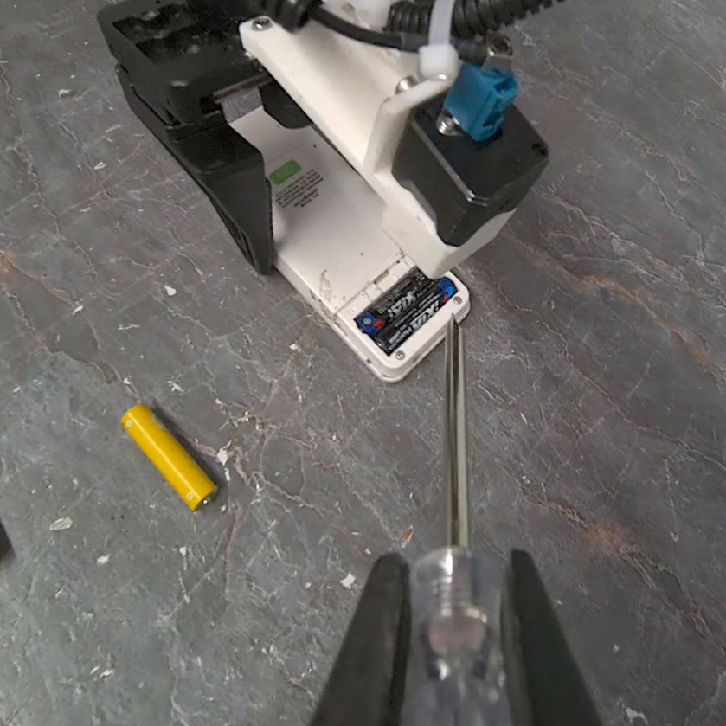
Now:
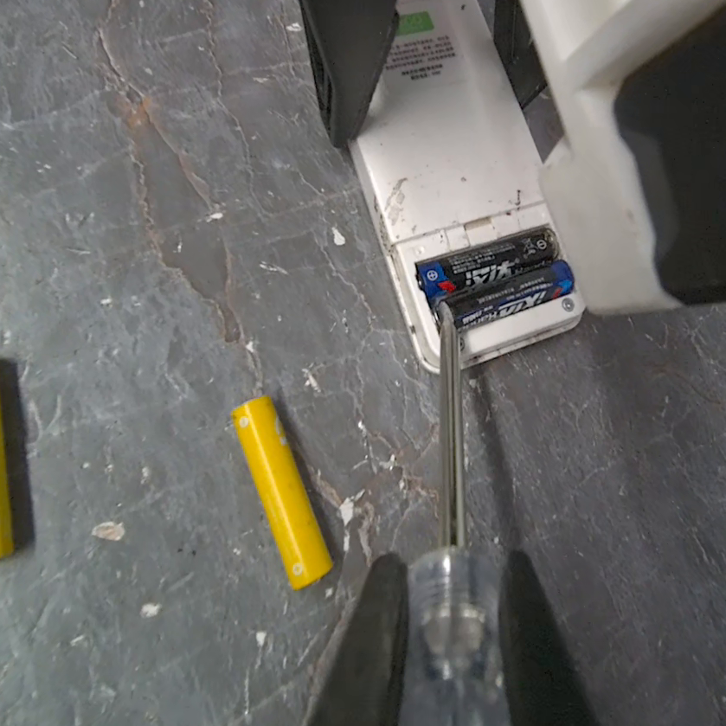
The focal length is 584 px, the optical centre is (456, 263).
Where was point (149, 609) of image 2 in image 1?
[102, 559]
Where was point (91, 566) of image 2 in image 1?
[55, 548]
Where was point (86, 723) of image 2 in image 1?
[79, 637]
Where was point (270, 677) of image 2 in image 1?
[196, 570]
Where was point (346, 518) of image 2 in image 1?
[223, 461]
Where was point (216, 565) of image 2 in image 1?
[140, 519]
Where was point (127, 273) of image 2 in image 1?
[26, 367]
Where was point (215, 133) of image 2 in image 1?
[61, 257]
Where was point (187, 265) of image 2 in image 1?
[66, 347]
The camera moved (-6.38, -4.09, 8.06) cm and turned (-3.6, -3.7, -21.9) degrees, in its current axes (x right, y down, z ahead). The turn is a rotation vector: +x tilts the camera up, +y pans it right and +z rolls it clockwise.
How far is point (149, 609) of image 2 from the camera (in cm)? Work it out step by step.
Match in image 1: (102, 559)
Lens distortion: small, but non-square pixels can throw off triangulation
Depth by eye ≈ 13.3 cm
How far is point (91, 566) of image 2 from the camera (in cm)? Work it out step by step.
Match in image 1: (55, 548)
Lens distortion: small, but non-square pixels can throw off triangulation
Depth by eye ≈ 13.2 cm
